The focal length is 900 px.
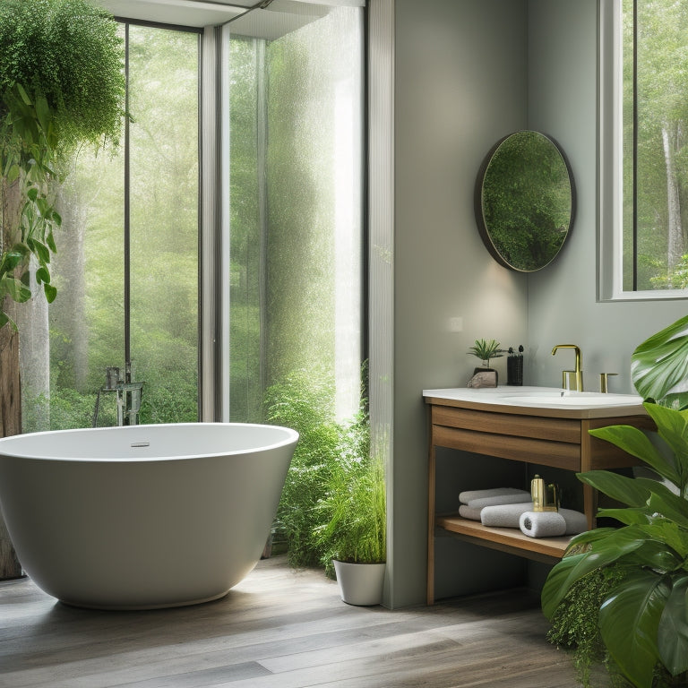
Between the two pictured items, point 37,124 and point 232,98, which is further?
point 232,98

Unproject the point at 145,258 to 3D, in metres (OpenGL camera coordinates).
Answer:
(-1.01, 0.44, -4.58)

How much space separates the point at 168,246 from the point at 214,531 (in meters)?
1.78

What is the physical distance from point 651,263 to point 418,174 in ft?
3.18

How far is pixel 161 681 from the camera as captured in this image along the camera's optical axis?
9.11 ft

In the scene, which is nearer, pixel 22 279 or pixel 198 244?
pixel 22 279

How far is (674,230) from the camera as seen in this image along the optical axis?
3342 millimetres

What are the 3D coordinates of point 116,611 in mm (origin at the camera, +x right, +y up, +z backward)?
(-876, -1032, -3463)

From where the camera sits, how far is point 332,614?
11.4 ft

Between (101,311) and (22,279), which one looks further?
(101,311)

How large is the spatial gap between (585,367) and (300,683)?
1.70 m

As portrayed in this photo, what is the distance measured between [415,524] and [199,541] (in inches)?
33.9

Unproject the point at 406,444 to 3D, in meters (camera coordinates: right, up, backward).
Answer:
(0.25, -0.40, -3.57)

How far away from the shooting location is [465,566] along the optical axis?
12.3 ft

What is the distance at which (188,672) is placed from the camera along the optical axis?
9.36ft

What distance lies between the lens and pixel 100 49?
3352 millimetres

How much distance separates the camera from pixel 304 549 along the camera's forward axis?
422cm

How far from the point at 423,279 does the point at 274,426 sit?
994 mm

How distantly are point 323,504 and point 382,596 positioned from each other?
0.48 meters

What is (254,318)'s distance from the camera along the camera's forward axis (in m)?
4.46

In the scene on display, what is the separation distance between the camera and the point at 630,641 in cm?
243
